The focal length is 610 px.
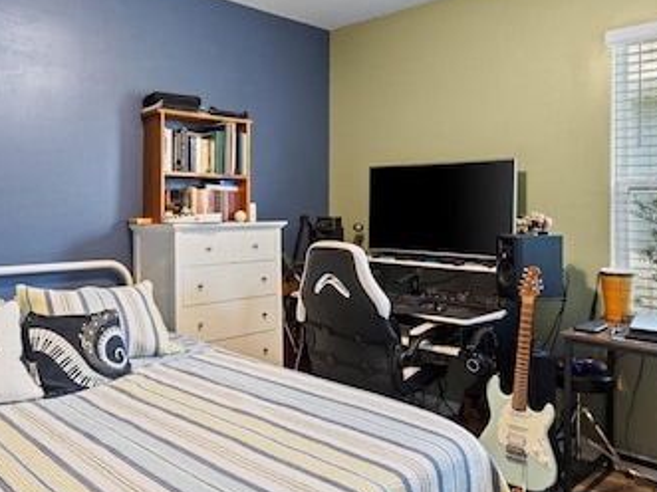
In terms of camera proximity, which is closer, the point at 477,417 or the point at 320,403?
the point at 320,403

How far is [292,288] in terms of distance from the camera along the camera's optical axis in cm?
393

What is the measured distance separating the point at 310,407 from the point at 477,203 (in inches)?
73.7

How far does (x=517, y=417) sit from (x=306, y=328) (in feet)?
3.36

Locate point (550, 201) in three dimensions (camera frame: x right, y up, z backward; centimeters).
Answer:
(119, 25, -352)

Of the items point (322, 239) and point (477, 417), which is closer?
point (477, 417)

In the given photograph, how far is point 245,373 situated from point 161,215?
1.24 metres

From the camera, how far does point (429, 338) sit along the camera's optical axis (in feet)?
10.2

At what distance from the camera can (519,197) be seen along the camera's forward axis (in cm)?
363

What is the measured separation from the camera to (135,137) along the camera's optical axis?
3.24 meters

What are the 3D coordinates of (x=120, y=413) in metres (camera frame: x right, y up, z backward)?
(-0.67, -0.54, -1.90)

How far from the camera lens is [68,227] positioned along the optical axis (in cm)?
298

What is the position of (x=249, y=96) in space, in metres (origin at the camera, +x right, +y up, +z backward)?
(-0.52, 0.97, -3.84)

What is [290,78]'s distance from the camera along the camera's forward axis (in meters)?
4.13

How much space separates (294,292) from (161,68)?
5.26ft

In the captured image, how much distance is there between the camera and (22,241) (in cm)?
280

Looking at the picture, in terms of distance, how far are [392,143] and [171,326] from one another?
76.3 inches

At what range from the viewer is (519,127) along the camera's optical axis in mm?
3579

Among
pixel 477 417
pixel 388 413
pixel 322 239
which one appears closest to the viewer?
pixel 388 413

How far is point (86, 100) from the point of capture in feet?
9.85

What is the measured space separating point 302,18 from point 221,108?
3.20ft

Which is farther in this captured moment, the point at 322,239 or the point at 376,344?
the point at 322,239

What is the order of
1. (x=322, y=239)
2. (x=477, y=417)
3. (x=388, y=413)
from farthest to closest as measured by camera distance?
(x=322, y=239), (x=477, y=417), (x=388, y=413)
